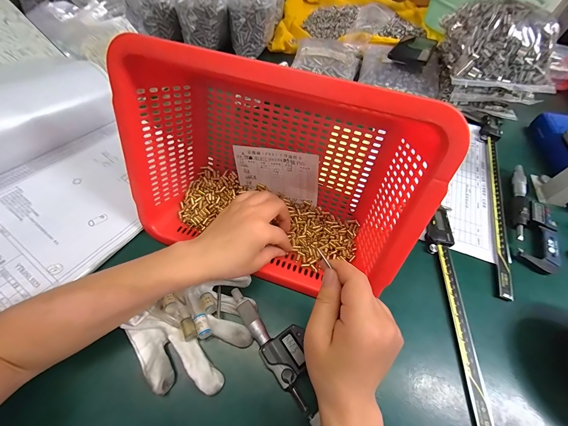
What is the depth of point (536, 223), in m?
0.359
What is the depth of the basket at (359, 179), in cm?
29.5
